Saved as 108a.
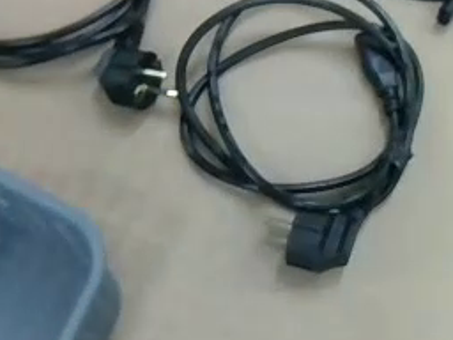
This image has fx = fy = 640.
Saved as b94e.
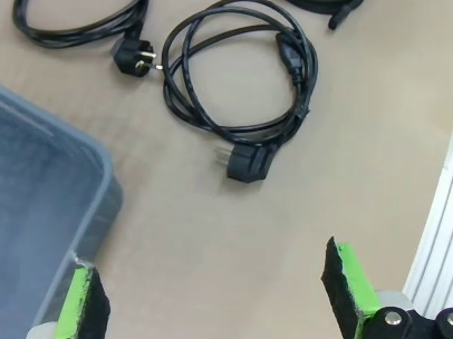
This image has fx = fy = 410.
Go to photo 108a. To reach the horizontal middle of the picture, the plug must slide left.
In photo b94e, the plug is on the left.
